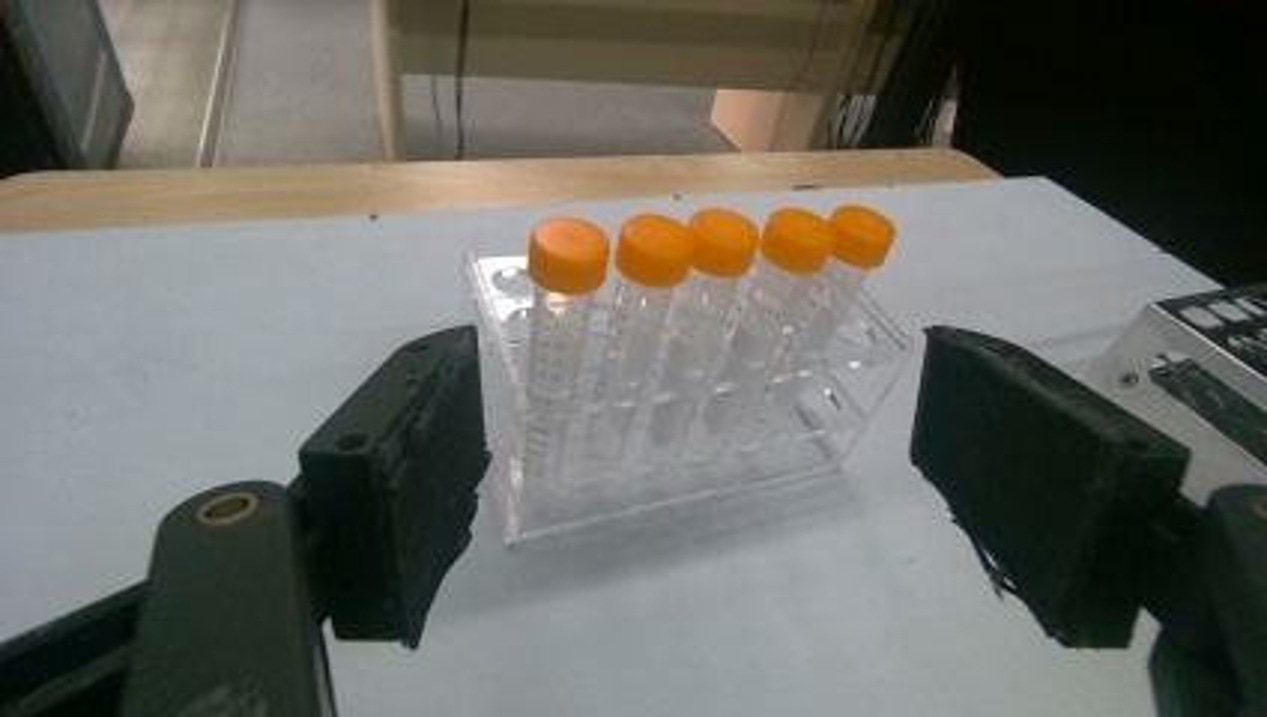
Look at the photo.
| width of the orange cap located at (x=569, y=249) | 2.0cm |
